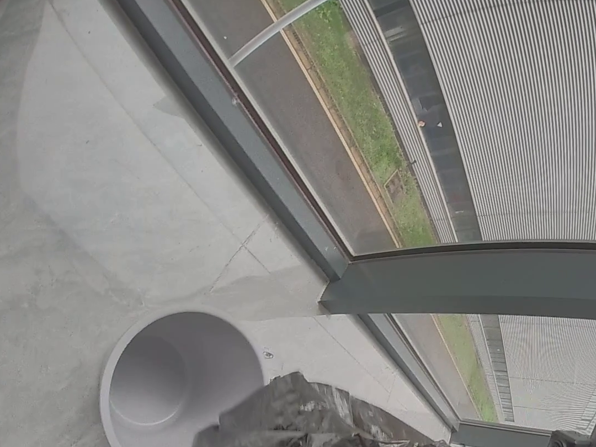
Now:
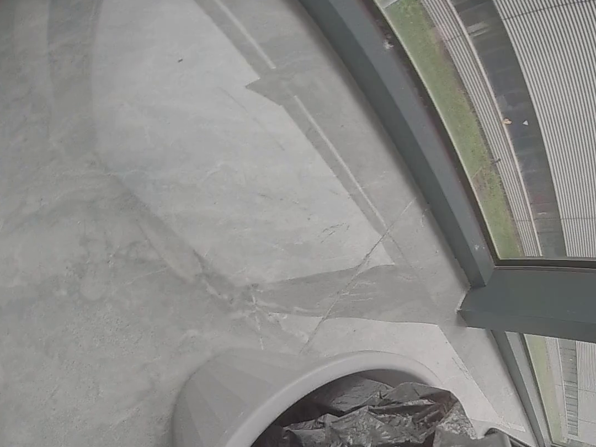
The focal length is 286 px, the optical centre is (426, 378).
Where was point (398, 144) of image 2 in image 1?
[250, 175]
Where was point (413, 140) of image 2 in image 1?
[258, 172]
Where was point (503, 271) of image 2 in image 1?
[358, 265]
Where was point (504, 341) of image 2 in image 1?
[372, 323]
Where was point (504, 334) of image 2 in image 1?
[369, 317]
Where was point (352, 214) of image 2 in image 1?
[213, 235]
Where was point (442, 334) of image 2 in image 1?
[304, 321]
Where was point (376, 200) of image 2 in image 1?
[232, 222]
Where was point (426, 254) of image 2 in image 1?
[281, 257]
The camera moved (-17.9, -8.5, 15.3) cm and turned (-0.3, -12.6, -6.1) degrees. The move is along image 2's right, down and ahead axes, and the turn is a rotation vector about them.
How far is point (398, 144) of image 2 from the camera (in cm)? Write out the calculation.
Match in image 1: (250, 175)
Lens distortion: too large to triangulate
Depth by eye ≈ 40.4 cm
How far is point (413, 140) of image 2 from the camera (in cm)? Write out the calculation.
Match in image 1: (258, 172)
Lens distortion: too large to triangulate
Depth by eye ≈ 39.0 cm
